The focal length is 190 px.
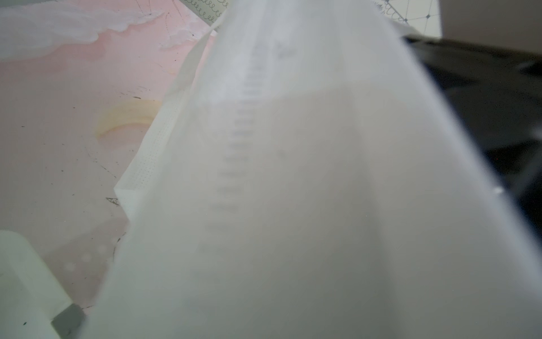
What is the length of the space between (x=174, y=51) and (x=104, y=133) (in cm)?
22.4

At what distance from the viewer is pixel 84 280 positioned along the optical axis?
18.0 cm

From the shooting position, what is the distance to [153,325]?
2.80 inches

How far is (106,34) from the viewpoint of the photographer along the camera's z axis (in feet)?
1.049

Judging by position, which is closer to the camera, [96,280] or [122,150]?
[96,280]

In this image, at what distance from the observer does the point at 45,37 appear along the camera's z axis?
0.266 metres

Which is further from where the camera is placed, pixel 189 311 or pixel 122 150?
pixel 122 150

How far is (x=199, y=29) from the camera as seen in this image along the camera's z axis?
18.14 inches

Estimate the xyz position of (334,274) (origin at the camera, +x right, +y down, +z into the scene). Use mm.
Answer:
(21, 32, 60)

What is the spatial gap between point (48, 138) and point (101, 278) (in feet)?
0.530

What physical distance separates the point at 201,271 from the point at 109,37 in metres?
0.421

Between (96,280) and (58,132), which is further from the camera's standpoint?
(58,132)

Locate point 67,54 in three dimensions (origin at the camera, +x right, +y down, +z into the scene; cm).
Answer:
(-28.6, -14.8, 27.1)

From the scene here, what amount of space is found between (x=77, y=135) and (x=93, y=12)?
0.243 m

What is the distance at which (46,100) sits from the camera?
232mm

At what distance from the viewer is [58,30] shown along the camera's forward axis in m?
0.280

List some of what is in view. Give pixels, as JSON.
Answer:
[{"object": "bag", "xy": [293, 176]}]

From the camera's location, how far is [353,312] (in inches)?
2.51
